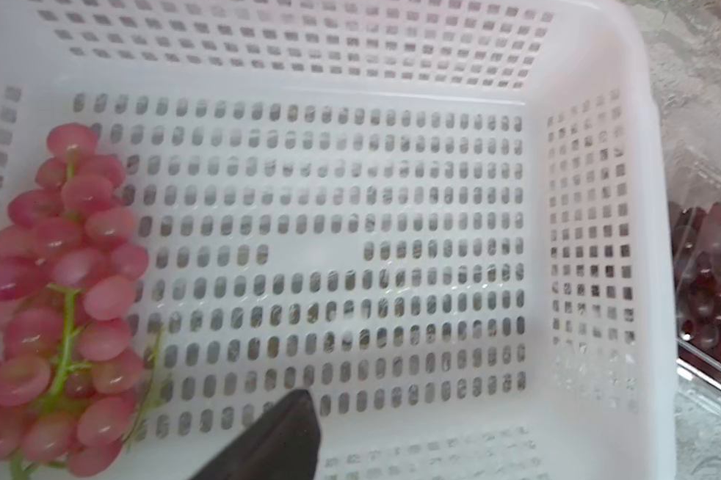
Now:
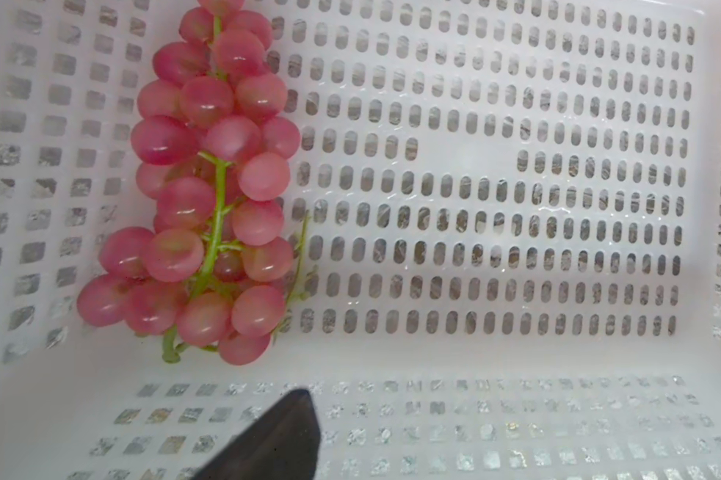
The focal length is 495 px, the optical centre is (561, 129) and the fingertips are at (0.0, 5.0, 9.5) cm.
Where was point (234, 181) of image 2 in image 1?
[81, 305]
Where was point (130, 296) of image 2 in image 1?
out of view
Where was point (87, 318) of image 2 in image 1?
out of view
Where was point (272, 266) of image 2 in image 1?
[120, 378]
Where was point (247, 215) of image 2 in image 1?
[94, 334]
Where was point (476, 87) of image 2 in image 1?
[322, 192]
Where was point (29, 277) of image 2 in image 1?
out of view
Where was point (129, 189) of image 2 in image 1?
out of view
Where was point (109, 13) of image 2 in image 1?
out of view
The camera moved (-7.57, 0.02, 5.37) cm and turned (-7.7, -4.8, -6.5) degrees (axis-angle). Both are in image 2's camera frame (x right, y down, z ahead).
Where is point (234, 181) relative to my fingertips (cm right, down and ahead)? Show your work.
In image 1: (81, 305)
Lens distortion: small
With the camera's turn undone = (81, 305) rotated by (7.7, 4.8, 6.5) degrees = (156, 176)
Parallax in x = 156 - 234 = -78 px
Pixels from centre = 156 - 561 = -405 px
Depth = (focal length · move right - pixels from centre · move ahead) / parallax = (495 · (-7.57) - (-405) · 5.37) / (-78) = (-3747.15 - (-2174.85)) / (-78) = -1572.3 / (-78) = 20.2 cm
Right of the camera = (x - centre x) · depth / focal length = (234 - 561) · 20.2 / 495 = -13.3 cm
Down from the camera = (y - centre y) · depth / focal length = (181 - 129) · 20.2 / 495 = 2.1 cm
From the fingertips = (right, down, depth) - fingertips = (-13.3, 2.1, 20.2) - (0.0, 5.0, 9.5) = (-13.3, -2.9, 10.7) cm
If I closed now, would that point be between the fingertips? no
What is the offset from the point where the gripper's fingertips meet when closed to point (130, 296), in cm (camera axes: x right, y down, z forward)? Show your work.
In image 1: out of view, so can't triangulate
Estimated depth ≈ 18.7 cm
Right of the camera ≈ -16.3 cm
Down from the camera ≈ 5.9 cm
From the fingertips = (right, down, depth) - fingertips = (-16.3, 5.9, 18.7) - (0.0, 5.0, 9.5) = (-16.3, 0.9, 9.2) cm
If I closed now, would that point be between the fingertips? no
